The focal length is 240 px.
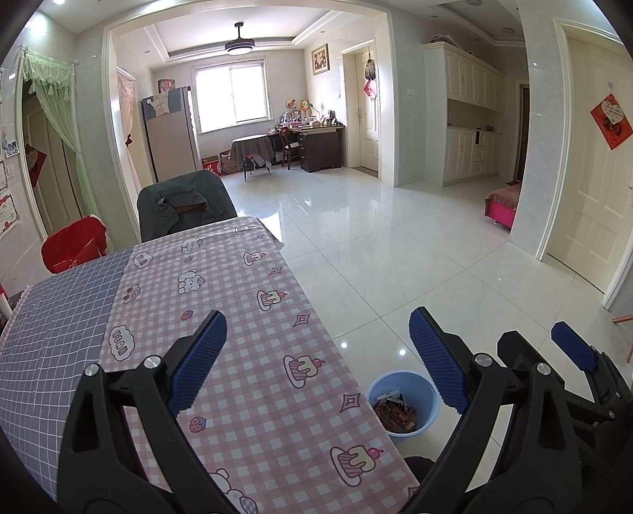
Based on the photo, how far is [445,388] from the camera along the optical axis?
0.074 metres

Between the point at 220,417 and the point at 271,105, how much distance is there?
17.757ft

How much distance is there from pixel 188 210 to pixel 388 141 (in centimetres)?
267.5

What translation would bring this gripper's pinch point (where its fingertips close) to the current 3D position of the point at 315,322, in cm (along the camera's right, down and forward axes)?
(-0.4, 8.5, 23.4)

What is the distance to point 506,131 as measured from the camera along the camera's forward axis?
321.4cm

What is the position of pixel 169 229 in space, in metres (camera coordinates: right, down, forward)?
(-0.797, -0.079, 1.140)

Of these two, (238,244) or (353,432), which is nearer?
(353,432)

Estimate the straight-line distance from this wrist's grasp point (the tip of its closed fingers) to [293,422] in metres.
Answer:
0.197

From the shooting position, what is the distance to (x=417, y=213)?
2378 millimetres

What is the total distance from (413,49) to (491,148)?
2273 mm

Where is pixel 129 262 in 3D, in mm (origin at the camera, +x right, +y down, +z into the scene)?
(-541, 53, 550)

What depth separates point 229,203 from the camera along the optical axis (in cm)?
122.2

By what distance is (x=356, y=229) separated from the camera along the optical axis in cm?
214.6

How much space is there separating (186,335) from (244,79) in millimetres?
5243

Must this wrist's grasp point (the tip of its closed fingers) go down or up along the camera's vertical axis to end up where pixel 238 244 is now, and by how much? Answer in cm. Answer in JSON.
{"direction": "up", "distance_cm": 3.4}

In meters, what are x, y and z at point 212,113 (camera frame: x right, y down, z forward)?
(-2.109, -2.609, 4.056)

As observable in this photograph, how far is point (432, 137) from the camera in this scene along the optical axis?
2.939 meters

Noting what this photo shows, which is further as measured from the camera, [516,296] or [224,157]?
[224,157]

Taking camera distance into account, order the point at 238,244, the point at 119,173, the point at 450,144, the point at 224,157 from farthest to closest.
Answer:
the point at 224,157
the point at 450,144
the point at 119,173
the point at 238,244

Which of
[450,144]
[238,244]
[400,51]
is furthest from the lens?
[450,144]

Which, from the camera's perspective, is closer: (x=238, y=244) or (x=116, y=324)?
(x=116, y=324)

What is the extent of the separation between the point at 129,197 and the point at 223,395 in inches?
93.88

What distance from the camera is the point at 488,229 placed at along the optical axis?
1982mm

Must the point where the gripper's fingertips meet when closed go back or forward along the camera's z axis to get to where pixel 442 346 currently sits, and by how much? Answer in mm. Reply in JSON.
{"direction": "back", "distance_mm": 50}

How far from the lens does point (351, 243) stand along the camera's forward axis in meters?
1.957

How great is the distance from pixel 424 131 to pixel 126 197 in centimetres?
372.0

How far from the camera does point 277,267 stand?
0.498 metres
